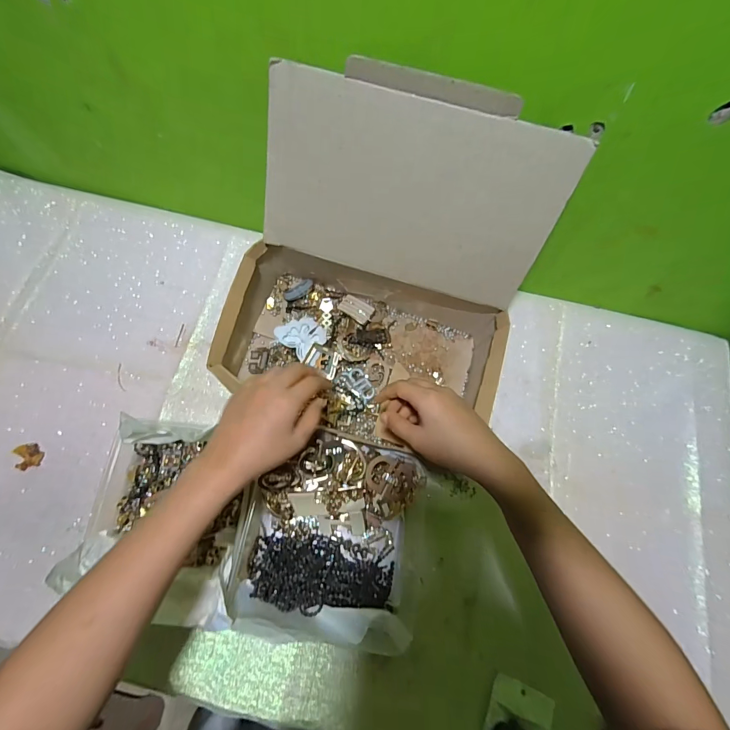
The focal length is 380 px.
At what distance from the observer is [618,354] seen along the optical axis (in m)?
0.58

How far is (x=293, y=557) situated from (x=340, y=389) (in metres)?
0.21

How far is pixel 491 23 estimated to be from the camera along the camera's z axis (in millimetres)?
428

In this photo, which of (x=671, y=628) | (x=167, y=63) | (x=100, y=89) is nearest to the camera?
(x=167, y=63)

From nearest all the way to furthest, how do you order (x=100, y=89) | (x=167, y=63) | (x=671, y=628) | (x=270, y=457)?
1. (x=270, y=457)
2. (x=167, y=63)
3. (x=100, y=89)
4. (x=671, y=628)

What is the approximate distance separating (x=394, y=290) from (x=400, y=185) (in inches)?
5.62

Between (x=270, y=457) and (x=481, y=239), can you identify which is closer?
(x=270, y=457)

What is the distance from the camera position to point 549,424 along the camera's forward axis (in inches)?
21.43

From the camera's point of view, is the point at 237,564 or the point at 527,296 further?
the point at 527,296

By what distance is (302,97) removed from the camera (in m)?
0.36

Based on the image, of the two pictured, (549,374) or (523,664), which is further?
(549,374)

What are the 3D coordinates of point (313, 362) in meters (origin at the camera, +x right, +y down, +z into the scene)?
(-0.072, -0.005, 0.520)

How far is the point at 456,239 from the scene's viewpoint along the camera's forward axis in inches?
17.07

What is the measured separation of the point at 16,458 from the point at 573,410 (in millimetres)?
741

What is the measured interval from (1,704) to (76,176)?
2.196 ft

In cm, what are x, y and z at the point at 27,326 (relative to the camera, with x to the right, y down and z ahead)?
(-48.7, -5.7, 52.8)

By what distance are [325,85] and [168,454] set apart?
44.1 cm

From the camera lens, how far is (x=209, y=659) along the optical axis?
433 millimetres

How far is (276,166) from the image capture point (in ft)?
1.36

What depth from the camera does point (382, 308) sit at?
1.880 ft

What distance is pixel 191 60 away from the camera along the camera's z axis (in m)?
0.37

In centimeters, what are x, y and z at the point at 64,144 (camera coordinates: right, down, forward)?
(-43.5, -32.0, 52.4)

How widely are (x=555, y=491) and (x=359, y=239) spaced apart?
16.18 inches
